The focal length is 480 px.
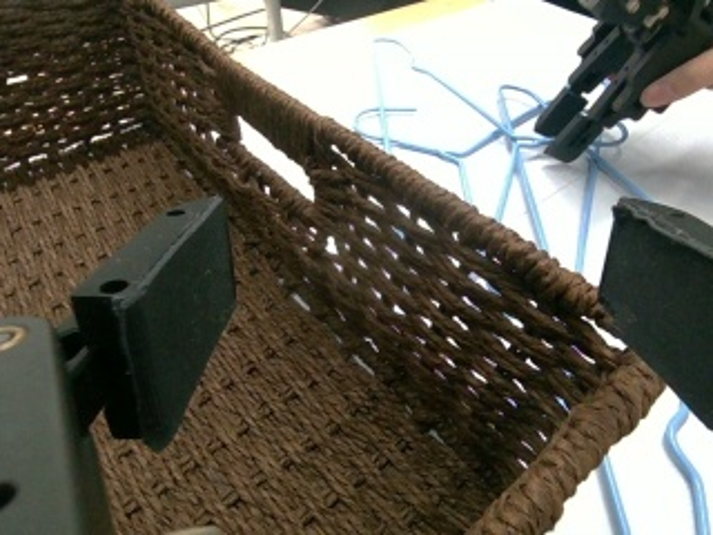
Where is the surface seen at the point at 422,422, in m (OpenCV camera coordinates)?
(0.030, 0.071, 0.220)

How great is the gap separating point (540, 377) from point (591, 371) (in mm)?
21

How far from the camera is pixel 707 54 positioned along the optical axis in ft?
0.931

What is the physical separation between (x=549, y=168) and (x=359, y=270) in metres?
0.227

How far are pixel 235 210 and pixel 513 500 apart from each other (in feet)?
0.862

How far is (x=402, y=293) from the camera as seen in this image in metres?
0.190

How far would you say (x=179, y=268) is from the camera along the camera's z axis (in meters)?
0.082

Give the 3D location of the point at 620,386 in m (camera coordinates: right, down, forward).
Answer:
(0.057, 0.026, 0.101)

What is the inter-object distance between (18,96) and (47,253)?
11.1cm

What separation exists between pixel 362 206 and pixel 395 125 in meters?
0.233

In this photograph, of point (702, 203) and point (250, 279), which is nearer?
point (250, 279)

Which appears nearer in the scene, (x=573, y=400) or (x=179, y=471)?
(x=573, y=400)

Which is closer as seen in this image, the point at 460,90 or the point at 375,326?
the point at 375,326

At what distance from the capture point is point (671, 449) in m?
0.207

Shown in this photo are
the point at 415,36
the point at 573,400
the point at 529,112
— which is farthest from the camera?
the point at 415,36

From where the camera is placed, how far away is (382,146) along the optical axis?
38.3 centimetres

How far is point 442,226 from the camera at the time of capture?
158 millimetres

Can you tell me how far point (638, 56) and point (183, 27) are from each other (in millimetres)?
279

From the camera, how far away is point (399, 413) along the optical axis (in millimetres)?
222

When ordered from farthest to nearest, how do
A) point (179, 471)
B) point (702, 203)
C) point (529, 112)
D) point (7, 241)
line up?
1. point (529, 112)
2. point (702, 203)
3. point (7, 241)
4. point (179, 471)

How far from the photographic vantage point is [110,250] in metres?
0.296

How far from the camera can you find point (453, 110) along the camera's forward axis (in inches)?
16.65

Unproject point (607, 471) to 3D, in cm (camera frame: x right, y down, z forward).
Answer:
(10.8, 8.8, 20.0)
